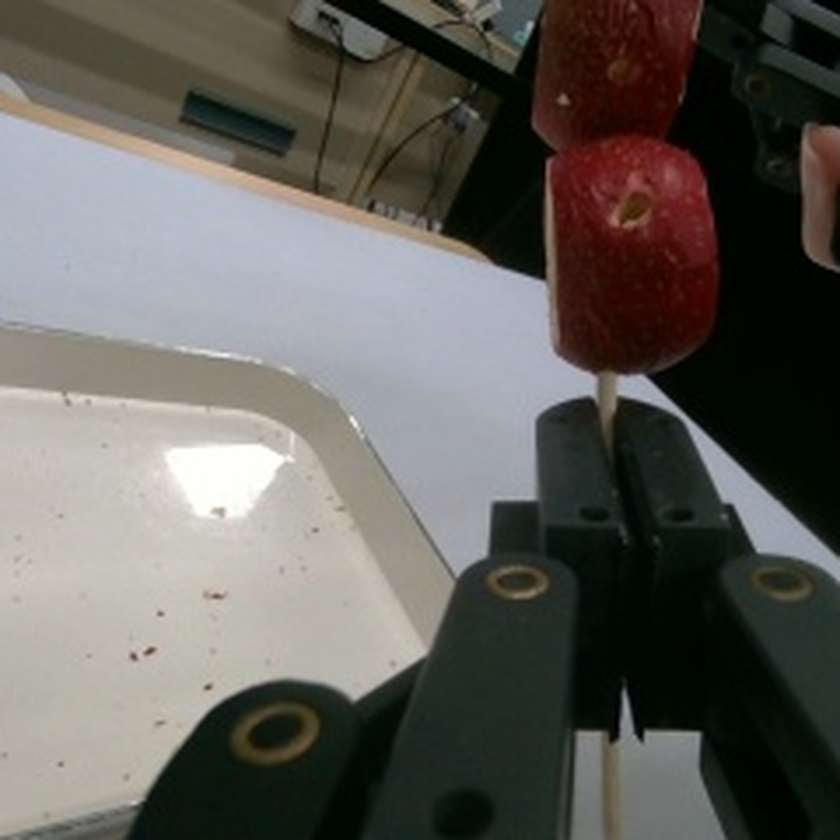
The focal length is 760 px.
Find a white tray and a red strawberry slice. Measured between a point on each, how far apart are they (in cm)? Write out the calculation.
White tray: pixel (106, 537), depth ≈ 19.0 cm
Red strawberry slice: pixel (631, 225), depth ≈ 8.7 cm
Difference across the image ≈ 12.8 cm
Depth difference = 19.0 - 8.7 = 10.3 cm
Straight-line distance = √(difference across the image² + depth difference²) = √(12.8² + 10.3²) = 16.4 cm
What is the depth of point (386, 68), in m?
1.427
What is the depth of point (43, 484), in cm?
19.4
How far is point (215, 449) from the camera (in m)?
0.241
